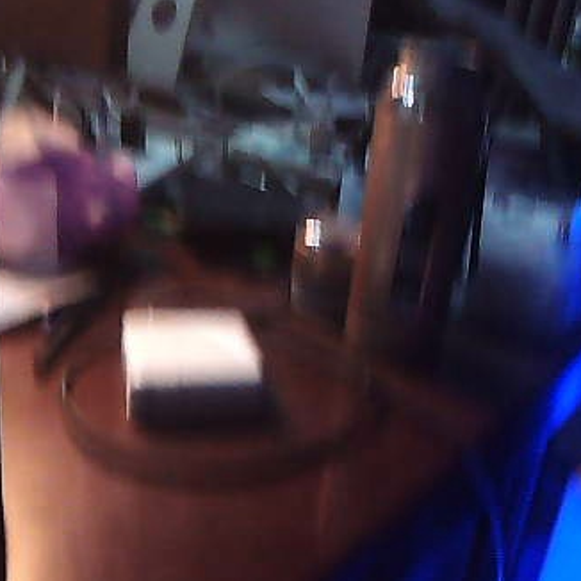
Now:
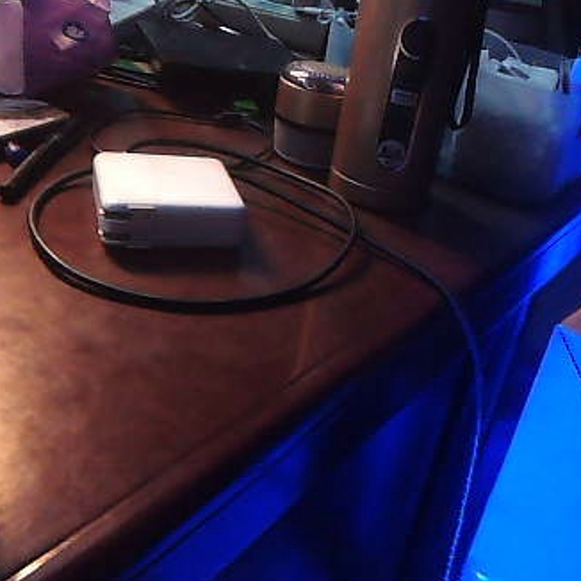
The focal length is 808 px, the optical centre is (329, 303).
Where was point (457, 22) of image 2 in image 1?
[458, 187]
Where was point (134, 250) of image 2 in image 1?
[161, 421]
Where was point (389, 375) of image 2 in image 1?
[408, 532]
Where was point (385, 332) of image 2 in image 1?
[403, 489]
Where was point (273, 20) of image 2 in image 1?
[288, 169]
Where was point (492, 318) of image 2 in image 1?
[510, 463]
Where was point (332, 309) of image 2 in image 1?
[350, 467]
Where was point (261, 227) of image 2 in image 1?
[279, 391]
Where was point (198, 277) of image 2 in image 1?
[221, 439]
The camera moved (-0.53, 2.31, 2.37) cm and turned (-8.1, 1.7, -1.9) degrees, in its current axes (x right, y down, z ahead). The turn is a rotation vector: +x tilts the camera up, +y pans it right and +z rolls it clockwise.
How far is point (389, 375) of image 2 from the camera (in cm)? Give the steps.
In image 1: (408, 532)
Lens distortion: small
With the camera's turn undone = (408, 532) rotated by (8.1, -1.7, 1.9) degrees = (376, 414)
Disparity in y = 414 − 375 = 39 px
Pixels from centre = 414 − 303 = 111 px
Depth = (focal length × move down − pixels from centre × move ahead) / disparity = (808 × 2.31 − 111 × 2.37) / 39 = (1866.48 − 263.07) / 39 = 1603.41 / 39 = 41.1 cm
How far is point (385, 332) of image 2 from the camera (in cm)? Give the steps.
In image 1: (403, 489)
Lens distortion: small
With the camera's turn undone = (403, 489) rotated by (8.1, -1.7, 1.9) degrees = (373, 373)
Disparity in y = 373 − 332 = 41 px
Pixels from centre = 373 − 303 = 70 px
Depth = (focal length × move down − pixels from centre × move ahead) / disparity = (808 × 2.31 − 70 × 2.37) / 41 = (1866.48 − 165.9) / 41 = 1700.58 / 41 = 41.5 cm
